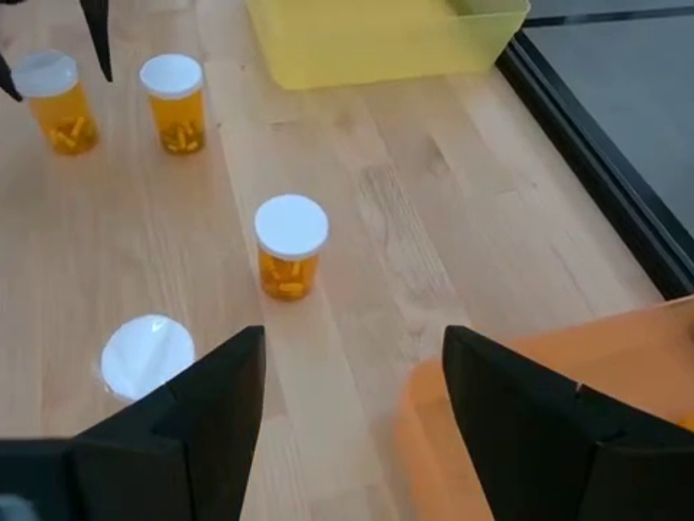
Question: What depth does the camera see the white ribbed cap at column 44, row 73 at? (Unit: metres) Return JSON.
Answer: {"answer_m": 0.332}

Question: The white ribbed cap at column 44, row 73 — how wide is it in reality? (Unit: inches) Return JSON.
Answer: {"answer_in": 1.7}

